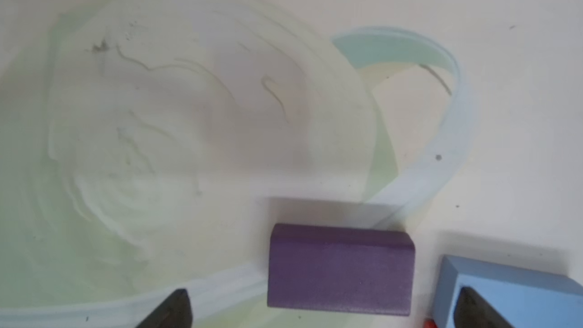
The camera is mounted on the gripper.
Depth estimate for the dark purple block, please.
5.0 in
Please, the length of the dark purple block?
2.4 in
